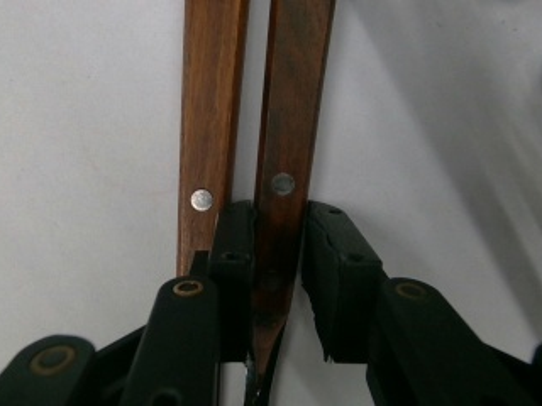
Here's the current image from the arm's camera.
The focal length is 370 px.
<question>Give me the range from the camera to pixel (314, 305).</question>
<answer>0.084 metres</answer>
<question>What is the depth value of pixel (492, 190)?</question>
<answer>0.107 metres</answer>
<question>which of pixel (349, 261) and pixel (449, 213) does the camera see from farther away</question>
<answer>pixel (449, 213)</answer>
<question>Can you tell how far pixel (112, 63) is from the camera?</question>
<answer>0.097 metres</answer>
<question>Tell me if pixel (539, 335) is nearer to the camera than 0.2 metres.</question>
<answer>yes</answer>
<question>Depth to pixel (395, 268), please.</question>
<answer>0.110 metres</answer>
